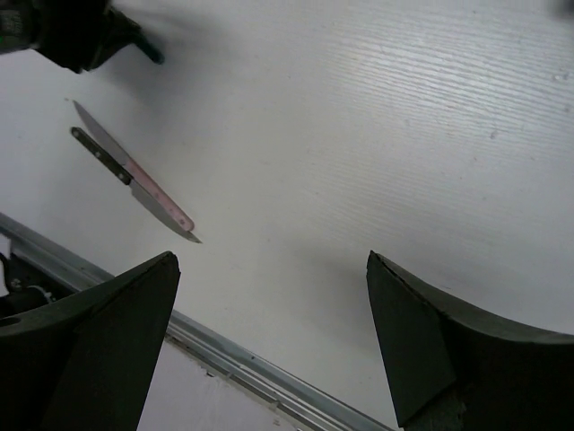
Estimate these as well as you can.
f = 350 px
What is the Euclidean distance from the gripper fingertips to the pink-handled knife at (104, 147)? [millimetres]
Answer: 380mm
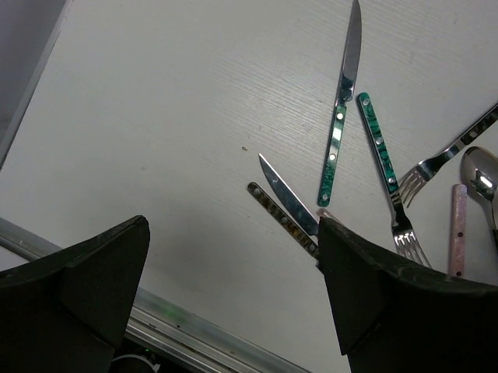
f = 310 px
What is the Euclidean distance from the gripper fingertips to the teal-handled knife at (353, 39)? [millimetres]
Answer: 294mm
